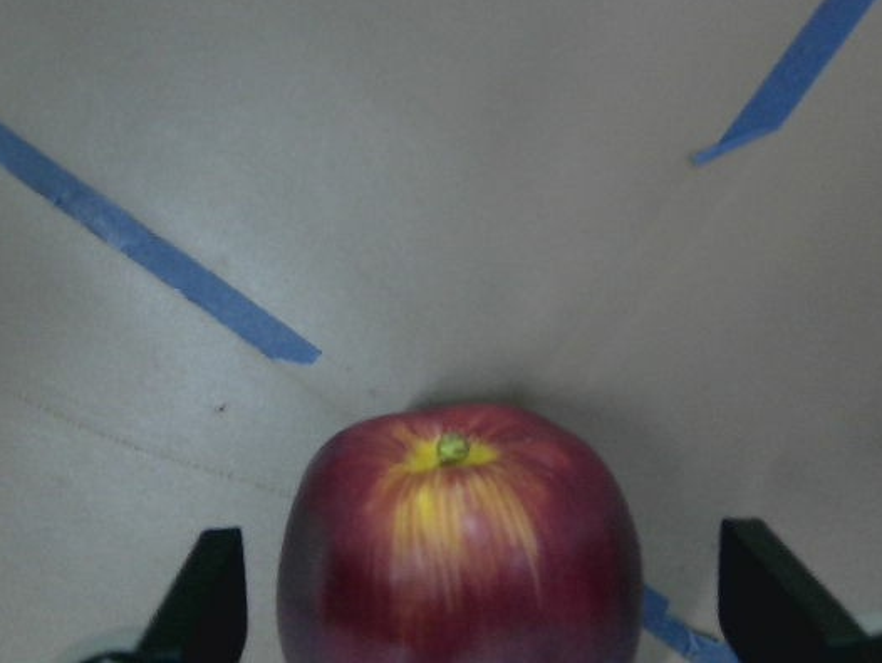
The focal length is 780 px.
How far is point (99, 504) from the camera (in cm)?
21.6
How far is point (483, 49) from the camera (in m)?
0.199
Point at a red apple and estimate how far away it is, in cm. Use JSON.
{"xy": [458, 532], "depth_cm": 14.7}
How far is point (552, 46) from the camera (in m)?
0.197
